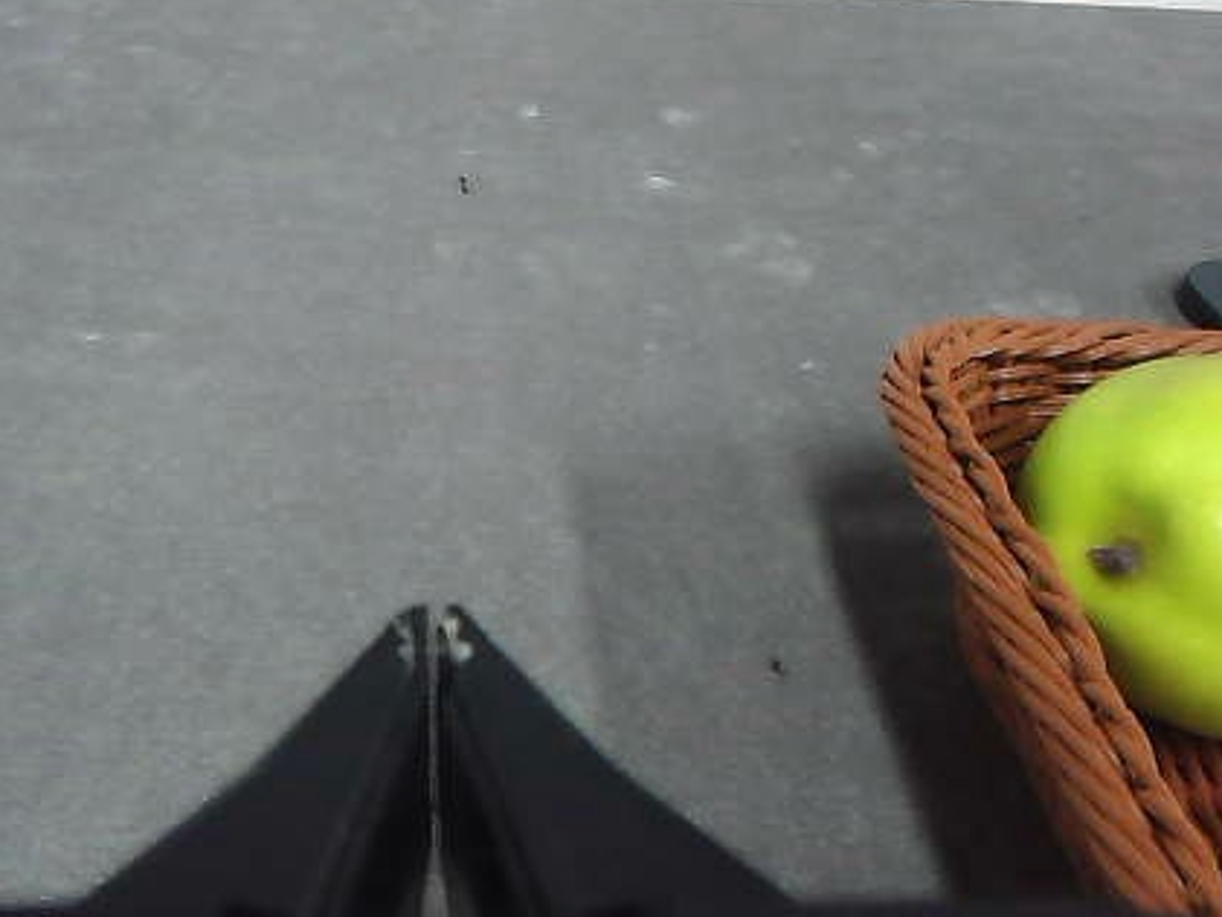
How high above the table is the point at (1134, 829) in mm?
64 millimetres
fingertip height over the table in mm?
119 millimetres
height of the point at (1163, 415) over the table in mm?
81 millimetres
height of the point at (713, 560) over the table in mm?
0 millimetres
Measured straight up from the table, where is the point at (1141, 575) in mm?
62 millimetres
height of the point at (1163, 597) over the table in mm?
60 millimetres
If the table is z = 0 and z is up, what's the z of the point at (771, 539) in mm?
0 millimetres
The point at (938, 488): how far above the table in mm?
64 millimetres
